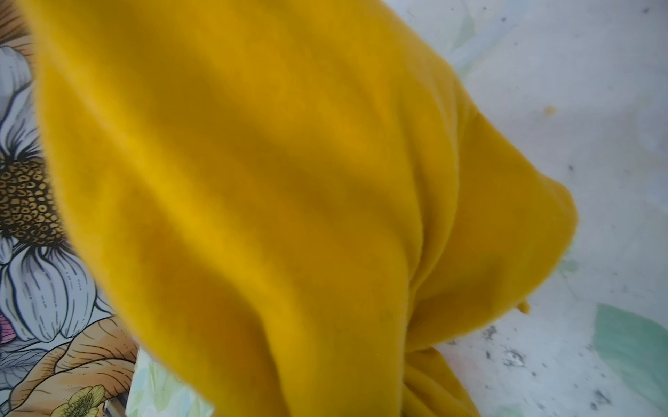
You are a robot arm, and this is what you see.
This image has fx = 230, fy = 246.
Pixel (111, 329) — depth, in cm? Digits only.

36.9

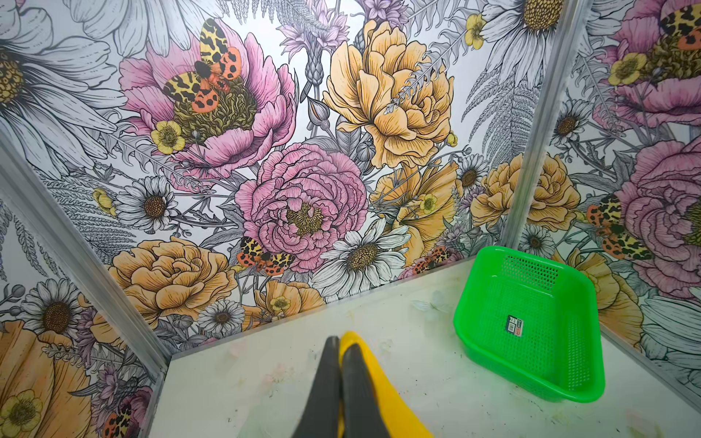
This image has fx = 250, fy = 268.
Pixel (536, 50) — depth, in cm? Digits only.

62.8

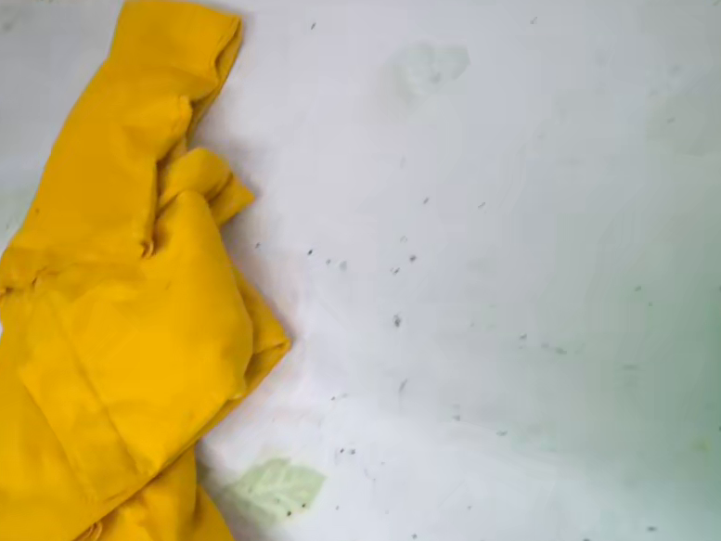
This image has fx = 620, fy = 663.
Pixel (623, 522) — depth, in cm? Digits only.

25.2

